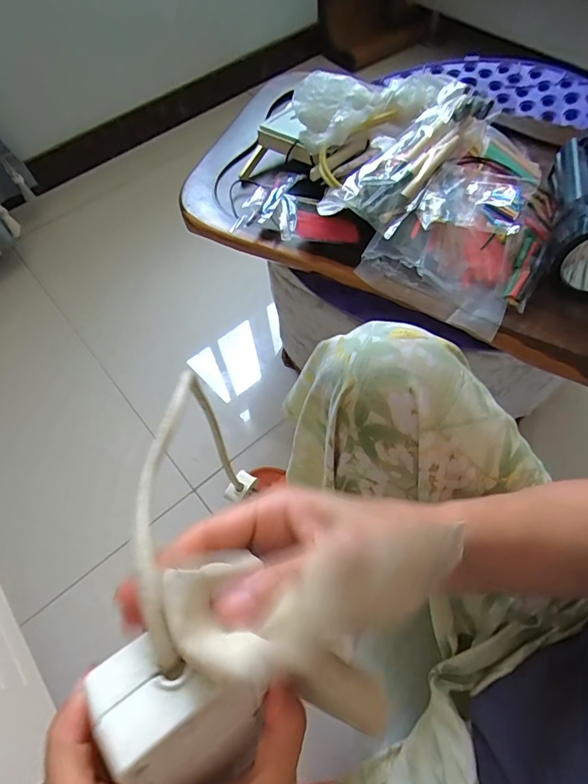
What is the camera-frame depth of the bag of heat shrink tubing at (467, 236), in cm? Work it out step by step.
Edges: (503, 160), (431, 317)
Real span across the view ≈ 19.9 cm
Apparent span = sqrt((503 - 431)^2 + (317 - 160)^2) = 173 px
Focal length ≈ 450 px
Depth = focal length * real span / apparent span = 450 * 19.9 / 173 = 51.8 cm
